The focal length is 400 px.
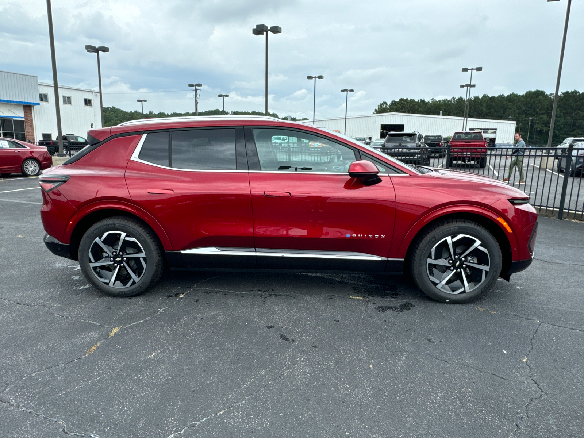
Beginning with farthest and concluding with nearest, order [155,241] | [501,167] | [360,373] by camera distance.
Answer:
[501,167] → [155,241] → [360,373]

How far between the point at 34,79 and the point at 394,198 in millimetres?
42686

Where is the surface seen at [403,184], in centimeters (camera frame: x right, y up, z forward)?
(101, 31, 360)

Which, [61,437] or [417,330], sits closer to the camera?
[61,437]

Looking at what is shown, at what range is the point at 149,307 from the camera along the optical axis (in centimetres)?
368

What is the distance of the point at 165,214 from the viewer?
12.0 ft

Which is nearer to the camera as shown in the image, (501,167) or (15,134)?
(501,167)

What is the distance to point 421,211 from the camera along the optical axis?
11.7 ft

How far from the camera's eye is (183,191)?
3.63 m

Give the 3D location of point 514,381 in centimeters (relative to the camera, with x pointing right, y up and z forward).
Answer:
(143, -105, 256)

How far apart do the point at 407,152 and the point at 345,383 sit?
9899 millimetres

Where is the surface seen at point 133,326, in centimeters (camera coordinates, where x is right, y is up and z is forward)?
(-131, -89, 329)

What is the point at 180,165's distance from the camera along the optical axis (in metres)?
3.74

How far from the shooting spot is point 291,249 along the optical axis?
3.69m

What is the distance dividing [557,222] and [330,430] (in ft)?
25.3

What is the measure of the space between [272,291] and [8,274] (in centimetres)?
310

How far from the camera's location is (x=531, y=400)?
2.38m

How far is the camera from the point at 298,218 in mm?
3574

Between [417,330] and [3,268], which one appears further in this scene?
[3,268]

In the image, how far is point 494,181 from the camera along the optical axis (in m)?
3.83

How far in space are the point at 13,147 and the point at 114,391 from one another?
15743 millimetres

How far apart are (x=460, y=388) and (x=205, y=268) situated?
2.39 meters

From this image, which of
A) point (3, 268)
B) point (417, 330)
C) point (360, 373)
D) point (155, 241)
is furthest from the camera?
point (3, 268)
